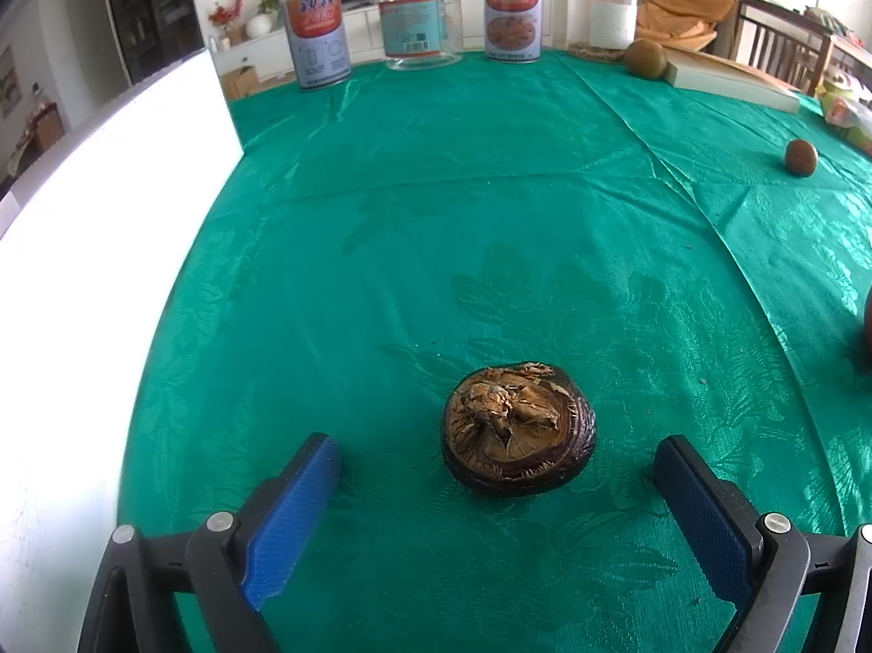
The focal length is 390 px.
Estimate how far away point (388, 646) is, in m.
0.078
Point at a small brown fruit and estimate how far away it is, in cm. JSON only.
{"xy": [801, 158], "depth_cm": 21.3}
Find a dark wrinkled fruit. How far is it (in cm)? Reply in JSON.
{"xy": [518, 427], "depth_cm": 9.3}
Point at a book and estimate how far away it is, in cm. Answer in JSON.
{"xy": [731, 83], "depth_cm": 31.9}
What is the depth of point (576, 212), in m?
0.182
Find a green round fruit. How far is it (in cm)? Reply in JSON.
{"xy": [646, 59], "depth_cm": 31.5}
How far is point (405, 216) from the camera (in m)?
0.182
